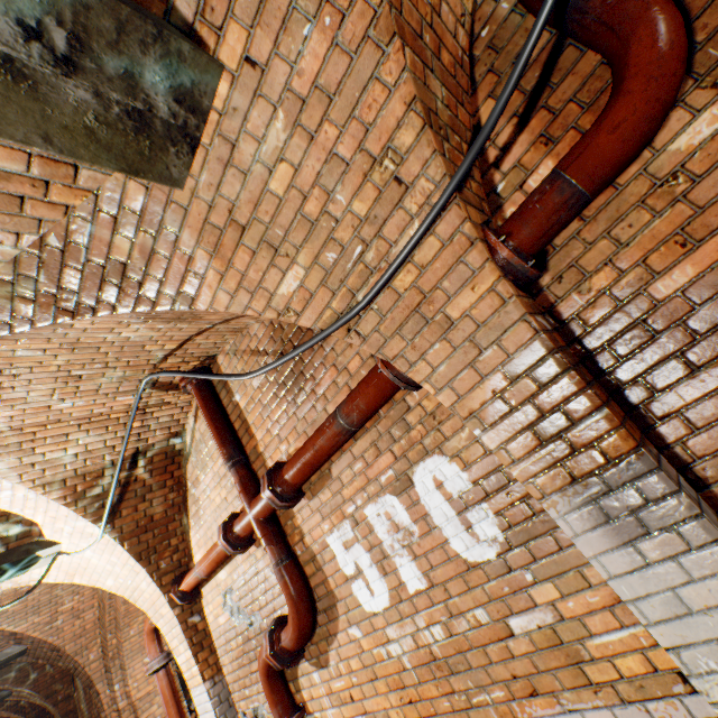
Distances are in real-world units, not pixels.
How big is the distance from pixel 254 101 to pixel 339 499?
8.12 ft

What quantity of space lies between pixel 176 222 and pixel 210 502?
3.26m

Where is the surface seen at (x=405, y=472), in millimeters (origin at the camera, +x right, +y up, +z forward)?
(299, -732, 2309)

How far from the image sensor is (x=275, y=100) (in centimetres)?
150

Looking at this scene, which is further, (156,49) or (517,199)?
(517,199)

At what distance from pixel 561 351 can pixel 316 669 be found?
3270 millimetres

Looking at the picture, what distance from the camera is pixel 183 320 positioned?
8.61 ft

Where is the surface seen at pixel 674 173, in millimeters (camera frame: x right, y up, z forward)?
(1231, 724, 1399)

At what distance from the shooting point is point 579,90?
1576 mm

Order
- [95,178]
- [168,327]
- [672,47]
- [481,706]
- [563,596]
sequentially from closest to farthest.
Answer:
[672,47]
[95,178]
[563,596]
[481,706]
[168,327]

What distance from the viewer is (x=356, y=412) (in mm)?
2287

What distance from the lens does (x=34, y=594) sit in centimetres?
595

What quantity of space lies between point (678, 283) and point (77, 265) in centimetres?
283

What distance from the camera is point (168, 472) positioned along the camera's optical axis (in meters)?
4.29

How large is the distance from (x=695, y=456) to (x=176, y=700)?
6750mm

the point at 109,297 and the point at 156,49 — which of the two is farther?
the point at 109,297

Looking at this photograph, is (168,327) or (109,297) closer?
(109,297)

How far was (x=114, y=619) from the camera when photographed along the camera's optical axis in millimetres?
6781

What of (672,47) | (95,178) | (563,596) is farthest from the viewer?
(563,596)

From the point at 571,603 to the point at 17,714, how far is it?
60.8 ft

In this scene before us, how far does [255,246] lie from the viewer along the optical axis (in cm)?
187

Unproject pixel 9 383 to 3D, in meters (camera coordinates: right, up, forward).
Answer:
(-2.53, -0.17, 2.60)

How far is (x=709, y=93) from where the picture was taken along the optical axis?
1324 mm
